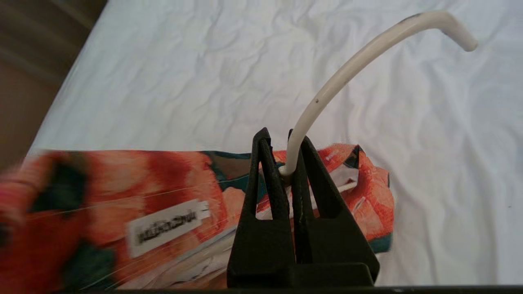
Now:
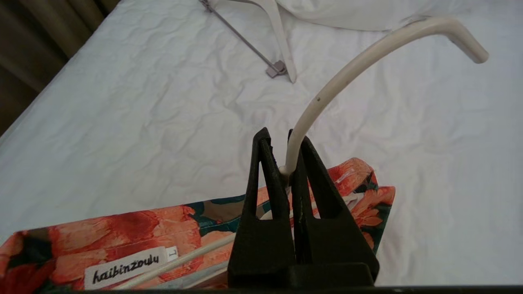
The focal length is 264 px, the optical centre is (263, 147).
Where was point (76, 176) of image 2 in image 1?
[136, 117]
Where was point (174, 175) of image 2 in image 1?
[238, 112]
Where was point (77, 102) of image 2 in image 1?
[128, 35]
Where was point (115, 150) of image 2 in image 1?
[171, 86]
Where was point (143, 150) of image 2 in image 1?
[201, 85]
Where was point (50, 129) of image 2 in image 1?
[106, 68]
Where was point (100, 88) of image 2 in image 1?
[149, 17]
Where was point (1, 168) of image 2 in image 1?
[69, 111]
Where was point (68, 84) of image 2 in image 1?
[116, 16]
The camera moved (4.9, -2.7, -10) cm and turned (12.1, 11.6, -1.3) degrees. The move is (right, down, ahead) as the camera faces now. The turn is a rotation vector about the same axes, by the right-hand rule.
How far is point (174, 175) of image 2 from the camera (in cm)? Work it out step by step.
Match in image 1: (238, 112)
Lens distortion: small
Corrected for the turn = (238, 112) rotated by (-12.1, -11.6, 1.3) degrees = (183, 167)
Disparity in x = 183 - 174 = 9 px, too small to triangulate
Depth by eye ~ 57.9 cm
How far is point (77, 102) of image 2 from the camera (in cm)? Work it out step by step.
Match in image 1: (128, 35)
Lens distortion: small
Corrected for the turn = (128, 35) rotated by (-12.1, -11.6, 1.3) degrees = (67, 82)
Disparity in y = 82 - 102 = -20 px
Pixels from centre = 82 - 147 = -65 px
Depth = (focal length * move down - pixels from centre * move ahead) / disparity = (264 * (-2.7) - (-65) * (-10)) / (-20) = (-712.8 - 650) / (-20) = -1362.8 / (-20) = 68.1 cm
